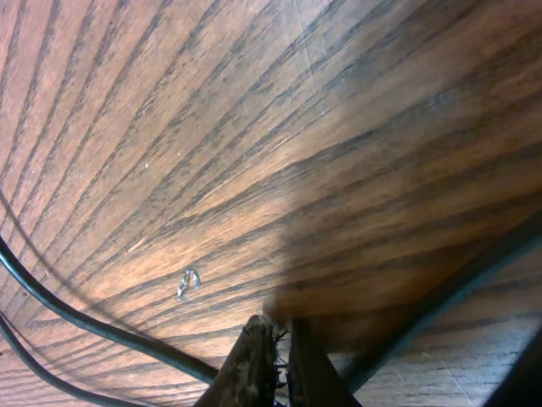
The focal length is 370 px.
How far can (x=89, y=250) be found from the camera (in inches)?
5.19

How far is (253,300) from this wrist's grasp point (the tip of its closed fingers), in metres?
0.013

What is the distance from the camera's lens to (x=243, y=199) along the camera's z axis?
0.087m

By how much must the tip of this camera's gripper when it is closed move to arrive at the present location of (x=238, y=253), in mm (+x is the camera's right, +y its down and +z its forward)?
(-12, -21, 0)

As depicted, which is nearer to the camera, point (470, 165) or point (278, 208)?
point (470, 165)

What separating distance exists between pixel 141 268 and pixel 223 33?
0.262 feet

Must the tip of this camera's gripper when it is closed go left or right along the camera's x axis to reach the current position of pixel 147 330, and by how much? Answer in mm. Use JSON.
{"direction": "left", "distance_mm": 49}

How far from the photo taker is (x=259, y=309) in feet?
0.329

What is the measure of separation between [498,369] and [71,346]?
17.9 cm

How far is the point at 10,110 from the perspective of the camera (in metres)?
0.120

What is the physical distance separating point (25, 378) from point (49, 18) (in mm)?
233

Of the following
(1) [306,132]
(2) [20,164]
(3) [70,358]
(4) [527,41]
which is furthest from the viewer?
(3) [70,358]

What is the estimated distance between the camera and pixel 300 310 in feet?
0.304

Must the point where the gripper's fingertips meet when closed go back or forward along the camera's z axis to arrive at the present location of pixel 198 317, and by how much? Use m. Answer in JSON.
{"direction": "forward", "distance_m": 0.021}

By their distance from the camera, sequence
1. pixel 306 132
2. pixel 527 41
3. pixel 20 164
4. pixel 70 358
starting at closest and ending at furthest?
pixel 527 41, pixel 306 132, pixel 20 164, pixel 70 358

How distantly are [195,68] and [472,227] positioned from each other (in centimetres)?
6.3

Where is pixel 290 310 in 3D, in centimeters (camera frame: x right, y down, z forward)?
(0.5, 2.8, 9.5)

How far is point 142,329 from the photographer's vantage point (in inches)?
5.37

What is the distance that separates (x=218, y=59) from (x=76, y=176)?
6.9cm

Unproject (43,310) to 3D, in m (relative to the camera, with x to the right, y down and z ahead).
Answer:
(-0.106, 0.050, 0.174)

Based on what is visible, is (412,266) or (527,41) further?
(412,266)

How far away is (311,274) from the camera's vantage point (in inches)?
3.39

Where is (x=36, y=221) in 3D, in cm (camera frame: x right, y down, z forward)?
(-8.9, 0.7, 14.2)

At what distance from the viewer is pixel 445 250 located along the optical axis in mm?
68

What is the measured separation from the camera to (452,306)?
0.072 meters

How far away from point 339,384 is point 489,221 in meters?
0.038

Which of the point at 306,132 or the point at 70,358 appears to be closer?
the point at 306,132
